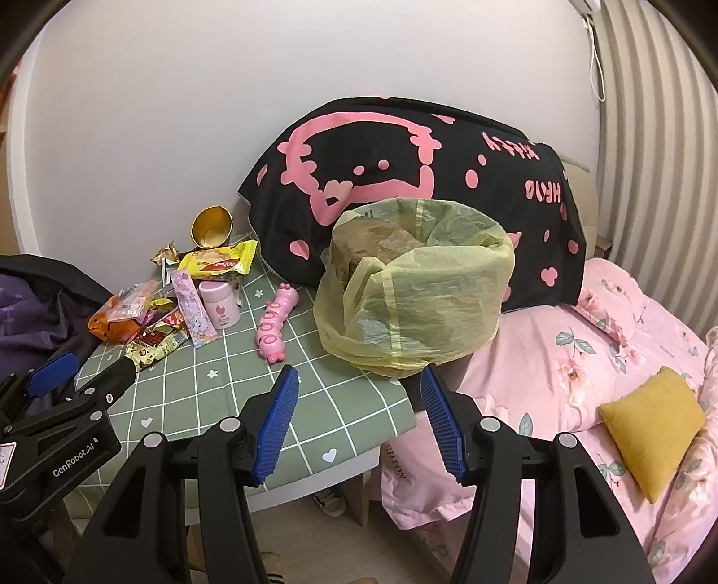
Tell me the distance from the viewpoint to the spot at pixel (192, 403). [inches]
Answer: around 10.2 in
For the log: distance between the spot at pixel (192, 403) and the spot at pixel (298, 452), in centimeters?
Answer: around 13.6 cm
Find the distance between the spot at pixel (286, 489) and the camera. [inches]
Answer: around 10.3 in
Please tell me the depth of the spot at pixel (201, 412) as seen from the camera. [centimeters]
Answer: around 24.9 cm
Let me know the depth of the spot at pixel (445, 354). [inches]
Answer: around 10.5 in
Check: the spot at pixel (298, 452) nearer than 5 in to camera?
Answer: no
